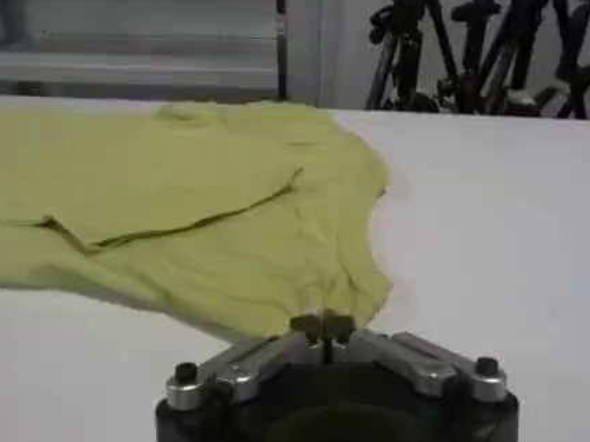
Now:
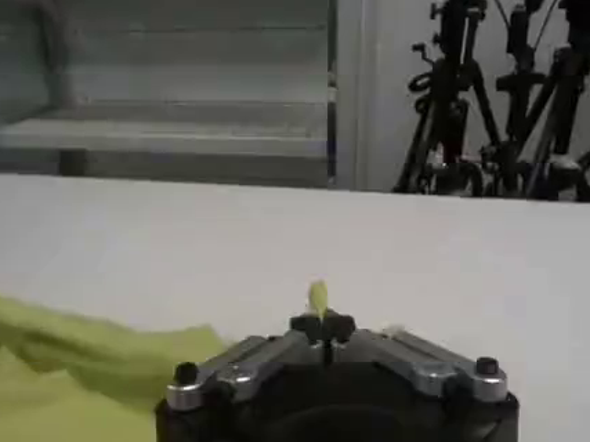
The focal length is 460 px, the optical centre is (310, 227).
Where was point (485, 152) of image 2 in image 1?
[442, 86]
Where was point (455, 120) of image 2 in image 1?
[409, 51]
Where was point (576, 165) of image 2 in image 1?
[533, 101]
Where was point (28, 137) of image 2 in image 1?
out of view
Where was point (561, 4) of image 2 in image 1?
out of view
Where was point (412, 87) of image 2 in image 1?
[374, 21]
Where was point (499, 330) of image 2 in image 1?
[378, 212]
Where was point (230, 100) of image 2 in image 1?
[192, 34]
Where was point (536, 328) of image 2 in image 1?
[414, 210]
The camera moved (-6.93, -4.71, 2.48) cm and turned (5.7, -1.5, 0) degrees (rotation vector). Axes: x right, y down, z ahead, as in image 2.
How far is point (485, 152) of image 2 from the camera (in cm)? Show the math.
In image 1: (442, 86)
Lens distortion: small
Corrected for the turn = (442, 86) rotated by (-5.7, 1.5, 0) degrees = (452, 134)
Parallax in x = 452 − 485 = -33 px
Pixels from centre = 452 − 310 = 142 px
Depth = (focal length × move right − pixels from centre × move ahead) ÷ parallax = (460 × (-6.93) − 142 × 2.48) ÷ (-33) = (-3187.8 − 352.16) ÷ (-33) = -3539.96 ÷ (-33) = 107.3 cm
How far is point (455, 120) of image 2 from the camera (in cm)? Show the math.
In image 1: (409, 51)
Lens distortion: small
Corrected for the turn = (409, 51) rotated by (-5.7, 1.5, 0) degrees = (418, 101)
Parallax in x = 418 − 455 = -37 px
Pixels from centre = 418 − 310 = 108 px
Depth = (focal length × move right − pixels from centre × move ahead) ÷ parallax = (460 × (-6.93) − 108 × 2.48) ÷ (-37) = (-3187.8 − 267.84) ÷ (-37) = -3455.64 ÷ (-37) = 93.4 cm
